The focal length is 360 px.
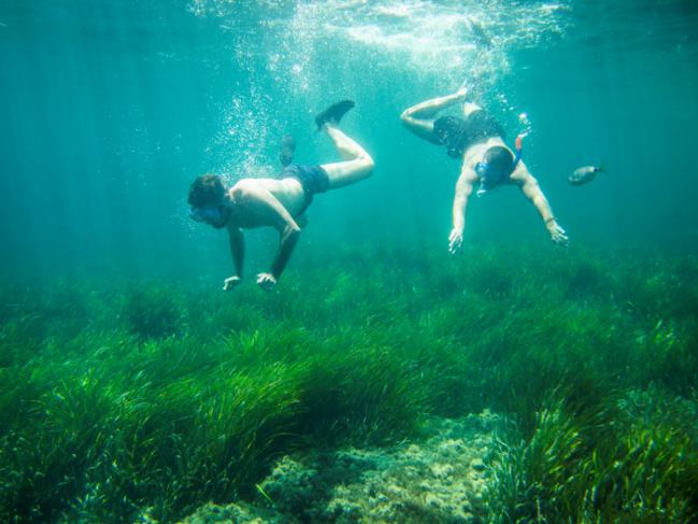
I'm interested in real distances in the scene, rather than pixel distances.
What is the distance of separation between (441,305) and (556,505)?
6.15 metres

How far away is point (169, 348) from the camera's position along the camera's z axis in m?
5.76

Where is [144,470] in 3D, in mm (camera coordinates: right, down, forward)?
(-1751, 1788, 3071)

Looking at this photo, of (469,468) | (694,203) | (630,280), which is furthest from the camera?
(694,203)

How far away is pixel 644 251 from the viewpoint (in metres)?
17.3

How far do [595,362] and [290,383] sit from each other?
4403mm

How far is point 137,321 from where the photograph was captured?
7987 mm

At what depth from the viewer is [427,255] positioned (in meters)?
14.1

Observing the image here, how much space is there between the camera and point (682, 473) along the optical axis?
2.51 m

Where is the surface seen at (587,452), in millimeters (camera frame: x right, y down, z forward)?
(1999, 1594, 2995)

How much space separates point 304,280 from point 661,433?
9.76m

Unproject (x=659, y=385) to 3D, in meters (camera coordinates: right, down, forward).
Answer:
(4.05, 1.61, 4.66)

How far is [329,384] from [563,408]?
7.68 feet

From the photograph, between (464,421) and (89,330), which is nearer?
(464,421)

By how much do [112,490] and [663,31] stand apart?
3393cm

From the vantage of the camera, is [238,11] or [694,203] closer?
[238,11]

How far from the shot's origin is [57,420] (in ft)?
10.5

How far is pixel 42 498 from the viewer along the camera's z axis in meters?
2.86

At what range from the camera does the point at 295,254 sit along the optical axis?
1788 centimetres

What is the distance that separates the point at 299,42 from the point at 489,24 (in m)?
12.6

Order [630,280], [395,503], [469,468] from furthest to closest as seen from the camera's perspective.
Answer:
[630,280] → [469,468] → [395,503]

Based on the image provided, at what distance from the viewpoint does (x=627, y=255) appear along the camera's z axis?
1600cm

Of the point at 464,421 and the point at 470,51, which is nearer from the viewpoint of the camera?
the point at 464,421
